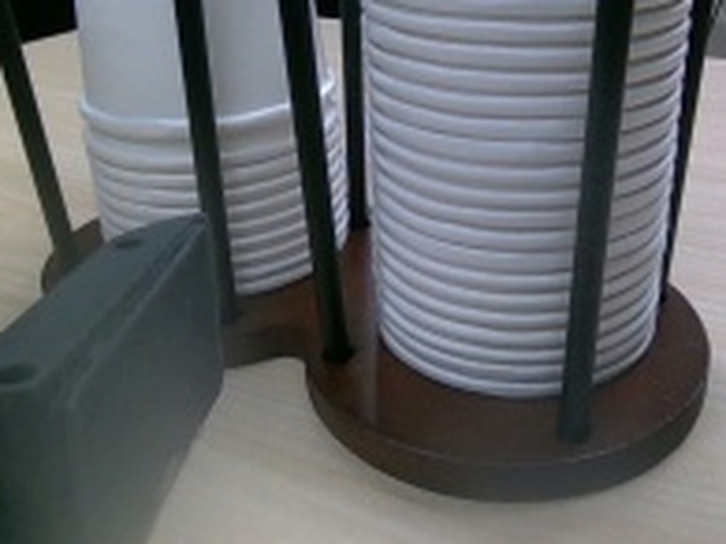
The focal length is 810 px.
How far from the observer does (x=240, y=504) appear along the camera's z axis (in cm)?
18.8

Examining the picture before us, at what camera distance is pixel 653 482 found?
7.10 inches

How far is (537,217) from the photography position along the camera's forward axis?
16.7 cm

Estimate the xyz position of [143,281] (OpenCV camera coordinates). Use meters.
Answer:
(-0.023, 0.001, 0.090)

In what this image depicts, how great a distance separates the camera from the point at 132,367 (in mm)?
84

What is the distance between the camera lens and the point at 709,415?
19.8cm

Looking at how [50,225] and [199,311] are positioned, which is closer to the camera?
[199,311]

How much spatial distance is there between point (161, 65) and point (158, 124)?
1.6 cm

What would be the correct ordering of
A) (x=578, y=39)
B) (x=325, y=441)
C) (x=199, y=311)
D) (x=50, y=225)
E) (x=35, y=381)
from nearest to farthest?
(x=35, y=381), (x=199, y=311), (x=578, y=39), (x=325, y=441), (x=50, y=225)

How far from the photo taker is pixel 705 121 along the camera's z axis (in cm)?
38.0

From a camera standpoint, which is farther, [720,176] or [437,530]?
[720,176]

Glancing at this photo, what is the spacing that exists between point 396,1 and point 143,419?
10.5 centimetres

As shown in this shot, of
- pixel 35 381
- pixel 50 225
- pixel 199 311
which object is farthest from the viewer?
pixel 50 225

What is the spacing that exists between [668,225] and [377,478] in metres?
0.098

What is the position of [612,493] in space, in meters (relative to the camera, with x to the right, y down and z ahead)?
(0.056, 0.049, 0.179)

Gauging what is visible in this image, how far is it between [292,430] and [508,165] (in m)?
0.089

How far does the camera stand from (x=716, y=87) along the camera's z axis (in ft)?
1.387

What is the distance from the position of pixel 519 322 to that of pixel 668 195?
48mm

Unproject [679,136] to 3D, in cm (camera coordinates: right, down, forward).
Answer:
(8.0, -3.4, 19.4)

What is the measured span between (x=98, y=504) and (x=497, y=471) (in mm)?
113

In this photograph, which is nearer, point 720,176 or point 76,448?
point 76,448

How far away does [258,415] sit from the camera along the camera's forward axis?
21.4cm

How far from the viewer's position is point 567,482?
0.577ft
